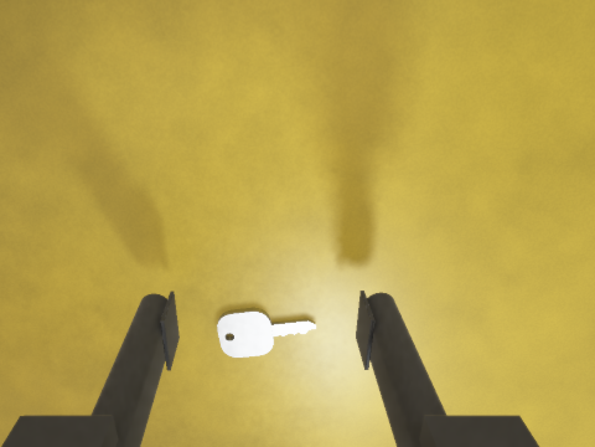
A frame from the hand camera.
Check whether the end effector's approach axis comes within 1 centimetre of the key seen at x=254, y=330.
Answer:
No.
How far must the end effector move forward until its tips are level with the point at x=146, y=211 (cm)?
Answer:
2 centimetres along the approach axis.
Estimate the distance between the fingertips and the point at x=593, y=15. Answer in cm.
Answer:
Around 14 centimetres to the point at x=593, y=15.
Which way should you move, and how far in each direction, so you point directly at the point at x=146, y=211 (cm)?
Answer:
4 centimetres left and 3 centimetres up, then it's aligned.
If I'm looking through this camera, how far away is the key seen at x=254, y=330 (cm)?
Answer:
It's roughly 18 centimetres from the lens.
